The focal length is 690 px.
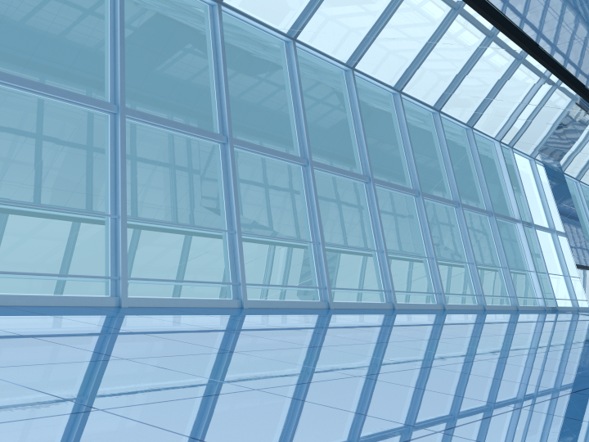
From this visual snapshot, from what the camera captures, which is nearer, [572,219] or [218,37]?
[218,37]

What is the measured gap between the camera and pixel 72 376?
3800mm

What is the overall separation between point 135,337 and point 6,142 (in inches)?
2223

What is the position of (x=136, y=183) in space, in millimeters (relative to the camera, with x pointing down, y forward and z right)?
(-2798, 52847, -11648)

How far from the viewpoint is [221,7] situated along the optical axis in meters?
10.8

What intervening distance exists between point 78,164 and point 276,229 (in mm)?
19295

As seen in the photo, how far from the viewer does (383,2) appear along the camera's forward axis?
8280 mm

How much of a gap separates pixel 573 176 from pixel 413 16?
18.7 m

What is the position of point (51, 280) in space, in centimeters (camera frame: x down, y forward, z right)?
(398, 5492, -1781)

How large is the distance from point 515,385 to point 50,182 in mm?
55083

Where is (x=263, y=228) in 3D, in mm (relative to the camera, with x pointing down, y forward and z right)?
(377, 45520, -1911)

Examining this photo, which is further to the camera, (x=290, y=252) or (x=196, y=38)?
(x=196, y=38)

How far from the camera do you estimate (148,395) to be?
3484 mm

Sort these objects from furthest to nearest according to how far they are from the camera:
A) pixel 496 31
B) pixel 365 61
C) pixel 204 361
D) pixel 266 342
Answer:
pixel 365 61 > pixel 496 31 > pixel 266 342 > pixel 204 361

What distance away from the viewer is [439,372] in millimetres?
5141

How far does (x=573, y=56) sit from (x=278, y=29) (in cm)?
498

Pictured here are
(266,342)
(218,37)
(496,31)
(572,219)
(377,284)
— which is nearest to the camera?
(266,342)

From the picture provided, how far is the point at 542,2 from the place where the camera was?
7.41 m

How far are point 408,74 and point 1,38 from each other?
175 ft

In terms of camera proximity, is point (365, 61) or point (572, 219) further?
point (572, 219)

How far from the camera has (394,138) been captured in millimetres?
40785

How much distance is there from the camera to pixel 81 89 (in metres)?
55.7

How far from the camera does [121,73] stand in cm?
876
